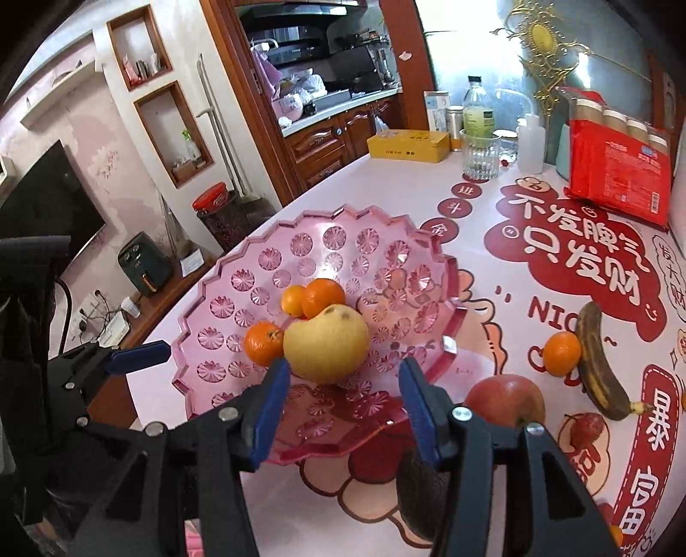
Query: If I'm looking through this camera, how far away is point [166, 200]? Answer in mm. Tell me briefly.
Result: 1179 millimetres or so.
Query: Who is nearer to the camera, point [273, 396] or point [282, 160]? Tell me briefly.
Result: Pretty sure it's point [273, 396].
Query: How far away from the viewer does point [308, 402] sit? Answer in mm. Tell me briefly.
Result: 210 millimetres or so.
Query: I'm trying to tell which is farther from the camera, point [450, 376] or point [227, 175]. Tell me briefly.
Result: Point [227, 175] is more distant.
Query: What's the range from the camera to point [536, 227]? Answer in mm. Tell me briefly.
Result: I'd say 303 millimetres.
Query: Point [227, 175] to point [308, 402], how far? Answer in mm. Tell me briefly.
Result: Best guess: 1514 millimetres.
